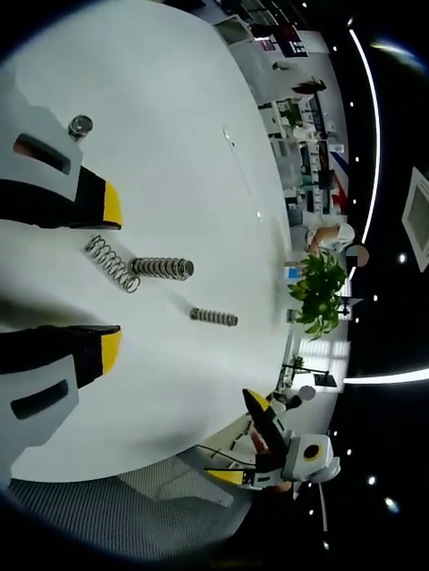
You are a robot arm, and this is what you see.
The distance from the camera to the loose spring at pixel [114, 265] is 13.7 cm.
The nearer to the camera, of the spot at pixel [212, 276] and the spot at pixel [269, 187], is the spot at pixel [212, 276].
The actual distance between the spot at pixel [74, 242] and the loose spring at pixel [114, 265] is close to 4.0 cm.
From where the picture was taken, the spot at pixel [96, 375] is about 7.5 cm away.
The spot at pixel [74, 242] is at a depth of 10.4 cm.
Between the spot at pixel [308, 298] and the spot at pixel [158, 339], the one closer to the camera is the spot at pixel [158, 339].
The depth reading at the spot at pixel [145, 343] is 16.9 cm.
